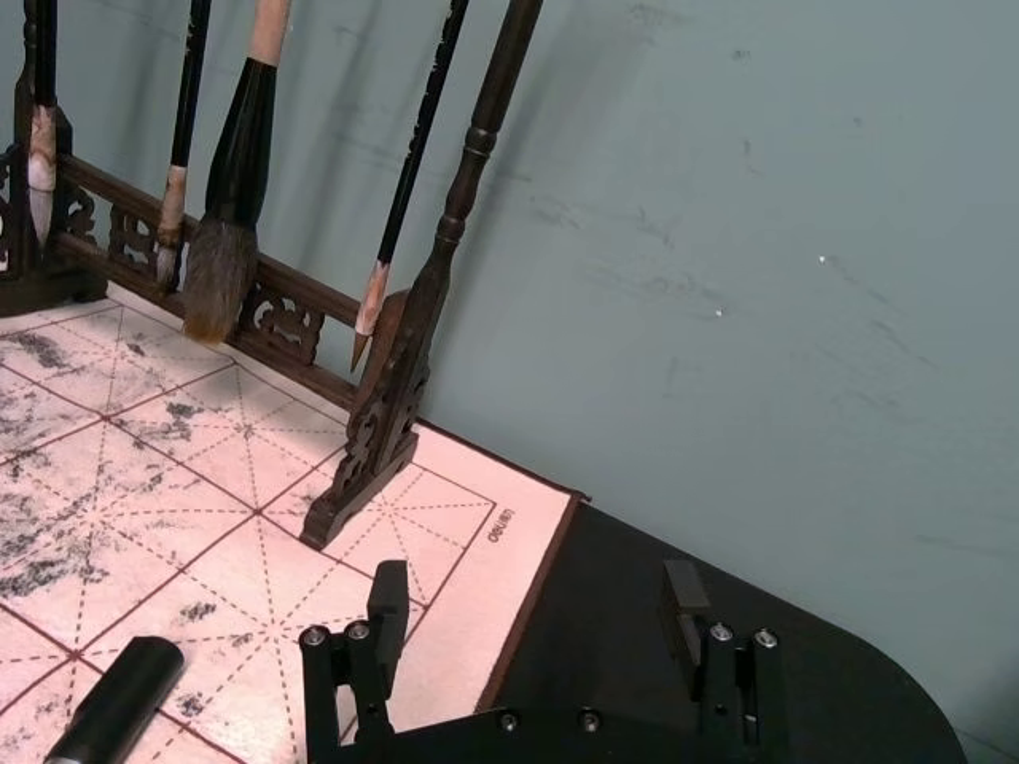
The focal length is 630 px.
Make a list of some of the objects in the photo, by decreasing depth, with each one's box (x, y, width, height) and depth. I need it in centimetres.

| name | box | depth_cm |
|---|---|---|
| wooden brush stand | [0, 0, 541, 549] | 44.6 |
| calligraphy brush | [27, 0, 30, 251] | 33.2 |
| calligraphy brush | [156, 0, 56, 290] | 32.1 |
| white calligraphy practice mat | [0, 286, 573, 478] | 31.0 |
| calligraphy brush | [182, 0, 108, 344] | 30.0 |

